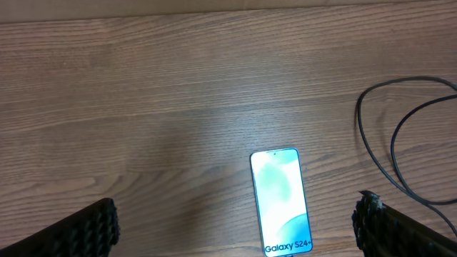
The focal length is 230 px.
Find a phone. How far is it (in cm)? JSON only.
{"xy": [275, 164], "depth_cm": 35.7}
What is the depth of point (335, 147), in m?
0.38
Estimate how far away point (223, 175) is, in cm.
35.9
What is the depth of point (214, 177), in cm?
35.8
